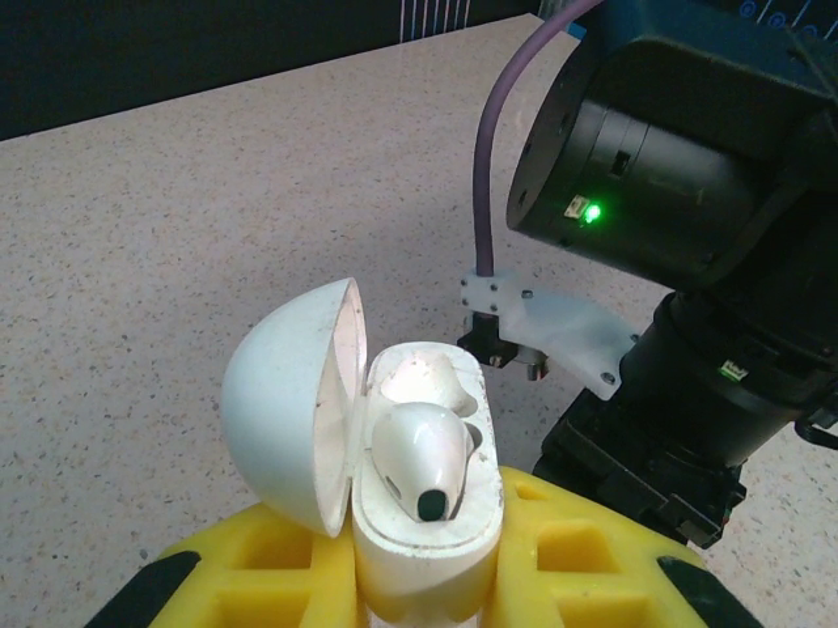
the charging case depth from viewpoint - 6.3 centimeters.
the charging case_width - 4.5 centimeters.
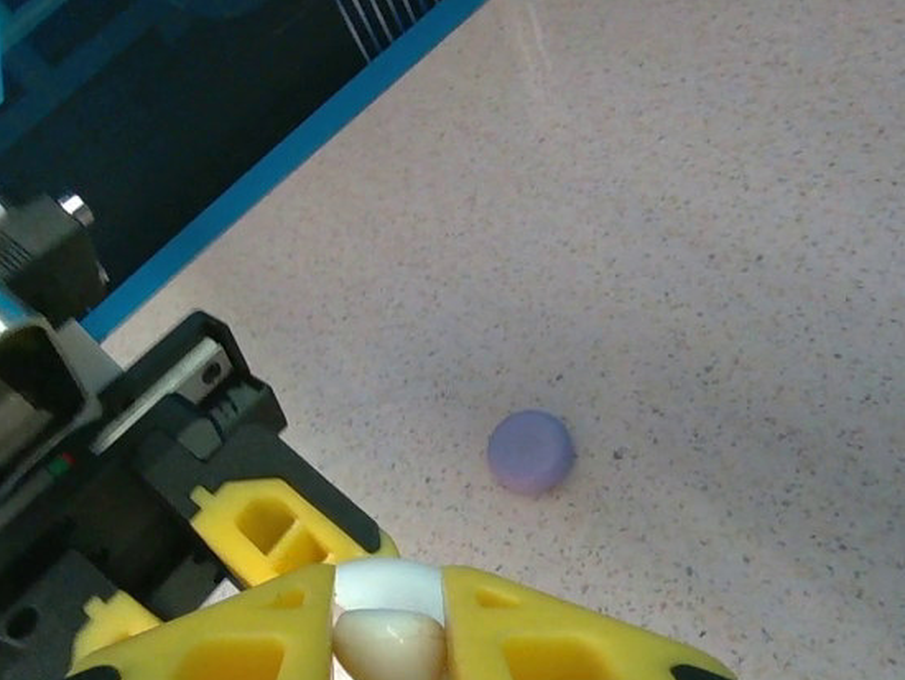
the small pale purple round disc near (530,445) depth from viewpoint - 36.9 centimeters.
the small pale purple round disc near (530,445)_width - 4.9 centimeters.
